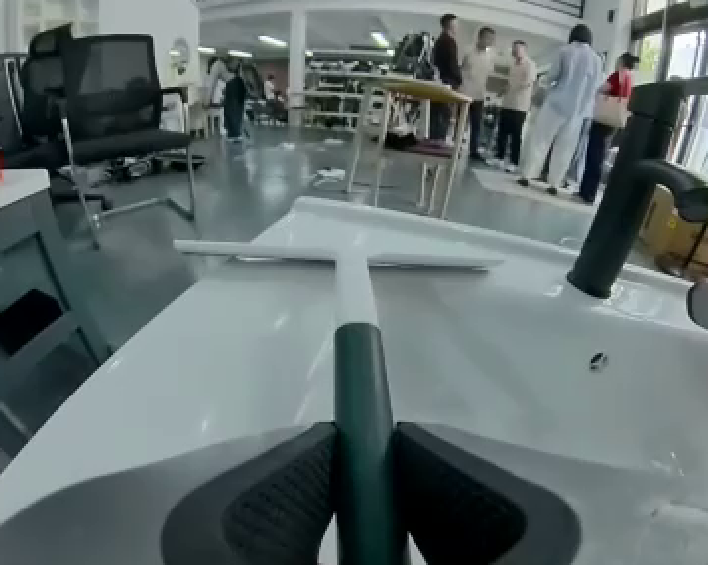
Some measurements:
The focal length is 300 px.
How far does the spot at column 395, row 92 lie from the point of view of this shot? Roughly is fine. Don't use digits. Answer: one hundred ten centimetres
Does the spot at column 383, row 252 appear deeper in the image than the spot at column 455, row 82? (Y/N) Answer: N
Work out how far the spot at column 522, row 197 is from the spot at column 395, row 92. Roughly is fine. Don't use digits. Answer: one hundred eighty-nine centimetres
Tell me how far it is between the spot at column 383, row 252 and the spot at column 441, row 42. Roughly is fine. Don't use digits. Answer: three hundred fifty-nine centimetres
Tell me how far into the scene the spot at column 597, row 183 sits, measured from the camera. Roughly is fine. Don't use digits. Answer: two hundred fifty-two centimetres
